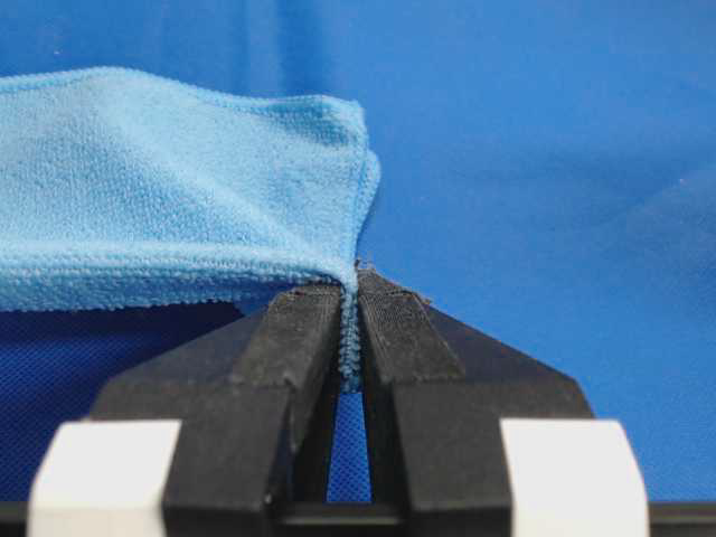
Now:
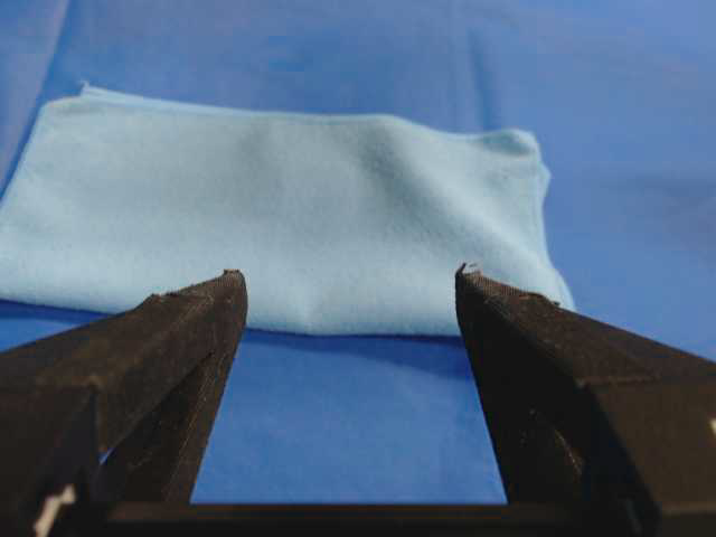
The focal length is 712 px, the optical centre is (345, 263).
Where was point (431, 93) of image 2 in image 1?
[193, 19]
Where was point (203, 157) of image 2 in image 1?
out of view
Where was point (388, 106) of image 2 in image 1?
[117, 50]
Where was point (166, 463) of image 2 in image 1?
on the gripper
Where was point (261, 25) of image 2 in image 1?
out of view
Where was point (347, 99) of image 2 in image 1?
[41, 42]
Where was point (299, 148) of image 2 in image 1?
out of view
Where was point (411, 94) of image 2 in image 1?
[158, 24]
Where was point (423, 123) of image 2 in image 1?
[178, 78]
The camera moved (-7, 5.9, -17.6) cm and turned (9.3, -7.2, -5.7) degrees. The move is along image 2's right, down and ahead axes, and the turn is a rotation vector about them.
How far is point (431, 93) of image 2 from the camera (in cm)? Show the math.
Match in image 1: (193, 19)
Lens distortion: small
With the camera's turn undone = (193, 19) rotated by (-9.3, 7.2, 5.7) degrees = (307, 137)
Parallax in x = 307 - 431 = -124 px
Pixels from centre = 307 - 345 = -38 px
Depth = (focal length * move right - pixels from centre * move ahead) / parallax = (712 * (-7) - (-38) * (-17.6)) / (-124) = (-4984 - 668.8) / (-124) = -5652.8 / (-124) = 45.6 cm
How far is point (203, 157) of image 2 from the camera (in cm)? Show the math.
Match in image 1: out of view, so can't triangulate
Depth: about 40.9 cm
